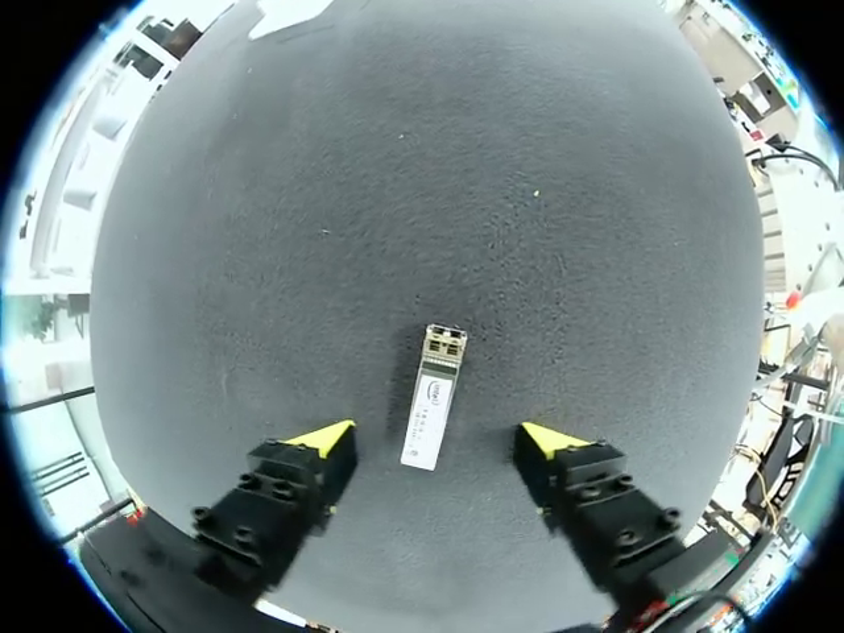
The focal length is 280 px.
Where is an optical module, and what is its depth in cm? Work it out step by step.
Location: (434, 400)
Endpoints: (414, 393), (452, 401)
Size in the image = √((452 − 414)² + (401 − 393)²) = 39 px
True size ≈ 1.3 cm
Depth = focal length × true size ÷ size in the image = 280 × 1.3 ÷ 39 = 9.3 cm
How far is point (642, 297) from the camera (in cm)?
9.3
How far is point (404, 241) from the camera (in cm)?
10.0
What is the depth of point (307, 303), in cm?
10.3
